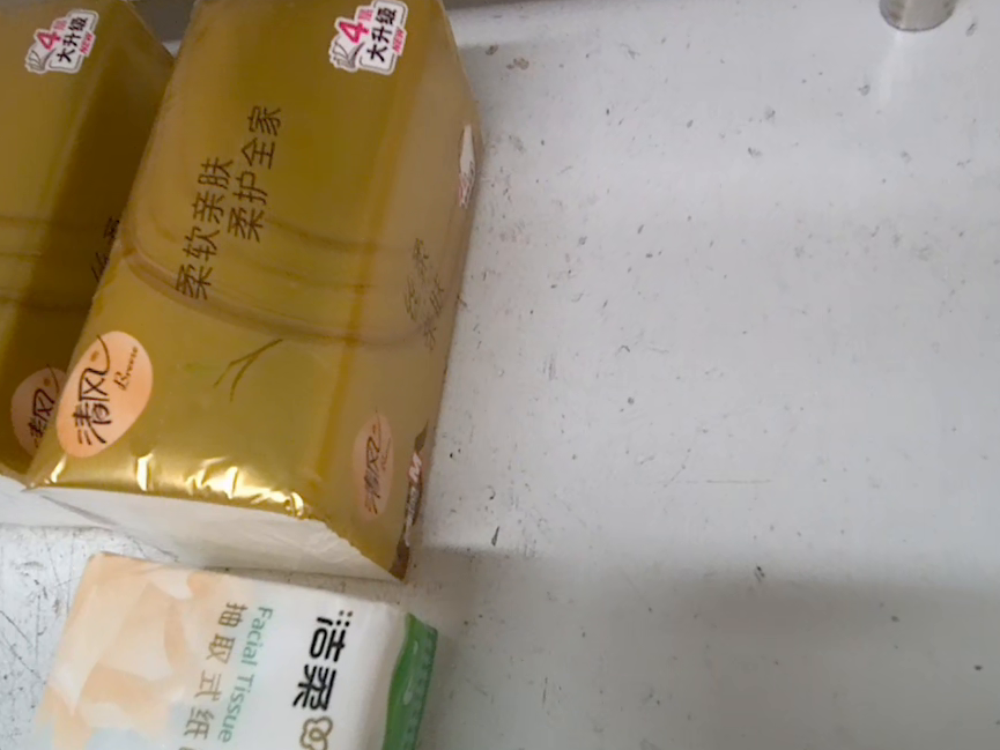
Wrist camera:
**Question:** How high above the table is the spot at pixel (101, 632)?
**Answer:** 0.056 meters

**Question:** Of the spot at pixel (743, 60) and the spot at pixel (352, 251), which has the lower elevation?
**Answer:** the spot at pixel (743, 60)

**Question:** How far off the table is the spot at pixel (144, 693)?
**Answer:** 0.056 meters

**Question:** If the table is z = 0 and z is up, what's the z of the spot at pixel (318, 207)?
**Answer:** 0.072 meters

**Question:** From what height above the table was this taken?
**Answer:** 0.229 meters

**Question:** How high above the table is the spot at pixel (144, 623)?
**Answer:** 0.055 meters

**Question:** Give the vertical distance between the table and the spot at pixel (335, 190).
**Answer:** 0.072 meters

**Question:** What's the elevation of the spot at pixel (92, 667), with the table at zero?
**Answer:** 0.056 meters

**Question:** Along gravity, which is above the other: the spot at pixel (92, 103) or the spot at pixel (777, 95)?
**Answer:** the spot at pixel (92, 103)

